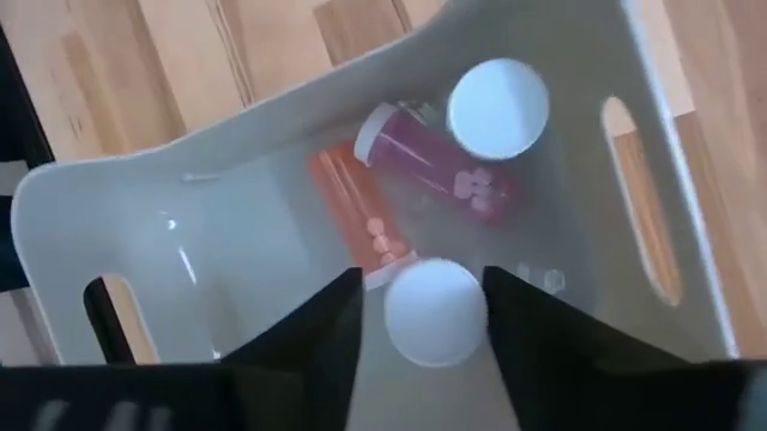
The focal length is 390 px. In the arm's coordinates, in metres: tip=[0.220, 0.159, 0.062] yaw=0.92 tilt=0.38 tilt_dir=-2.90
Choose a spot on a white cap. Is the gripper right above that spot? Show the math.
White cap: pixel (435, 307)
Spot straight below the gripper: (429, 280)
Error right in the image ≈ 0.004 m
Error up in the image ≈ -0.003 m
Image right, in the arm's axes = (cos(yaw), sin(yaw)) = (cos(0.92), sin(0.92)) = (0.606, 0.796)
Image up, in the arm's axes = (-sin(yaw), cos(yaw)) = (-0.796, 0.606)
Move = error right × image right + error up × image up = 0.004 × (0.606, 0.796) + (-0.003) × (-0.796, 0.606) = (0.005, 0.001) m
New position = tip + move = (0.220, 0.159) + (0.005, 0.001) = (0.225, 0.160) m
Distance to move = √(0.005² + 0.001²) = 0.005 m
Lined up (within 0.02 m)? 0.005 < 0.02, so yes
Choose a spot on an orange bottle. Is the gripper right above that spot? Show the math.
Orange bottle: pixel (342, 169)
Spot straight below the gripper: (429, 280)
Error right in the image ≈ -0.047 m
Error up in the image ≈ 0.031 m
Image right, in the arm's axes = (cos(yaw), sin(yaw)) = (cos(0.92), sin(0.92)) = (0.606, 0.796)
Image up, in the arm's axes = (-sin(yaw), cos(yaw)) = (-0.796, 0.606)
Move = error right × image right + error up × image up = -0.047 × (0.606, 0.796) + 0.031 × (-0.796, 0.606) = (-0.053, -0.019) m
New position = tip + move = (0.220, 0.159) + (-0.053, -0.019) = (0.167, 0.140) m
Distance to move = √((-0.053)² + (-0.019)²) = 0.056 m
Lined up (within 0.02 m)? 0.056 ≥ 0.02, so no
